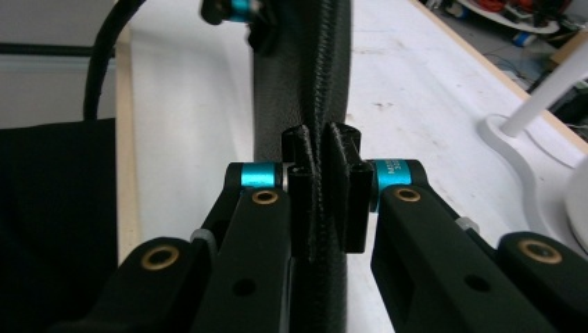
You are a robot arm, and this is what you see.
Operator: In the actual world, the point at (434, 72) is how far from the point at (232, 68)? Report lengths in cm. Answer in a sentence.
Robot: Taking depth into account, the point at (434, 72) and the point at (232, 68) are 28.9 centimeters apart.
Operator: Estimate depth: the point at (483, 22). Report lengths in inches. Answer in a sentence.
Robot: The distance from the camera to the point at (483, 22) is 111.1 inches.
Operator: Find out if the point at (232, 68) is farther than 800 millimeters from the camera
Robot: no
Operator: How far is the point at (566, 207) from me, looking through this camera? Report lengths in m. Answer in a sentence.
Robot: The distance between the lens and the point at (566, 207) is 0.262 meters.
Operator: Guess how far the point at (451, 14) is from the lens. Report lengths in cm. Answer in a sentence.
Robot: The depth of the point at (451, 14) is 278.9 centimeters.
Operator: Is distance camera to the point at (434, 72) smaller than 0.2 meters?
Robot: no
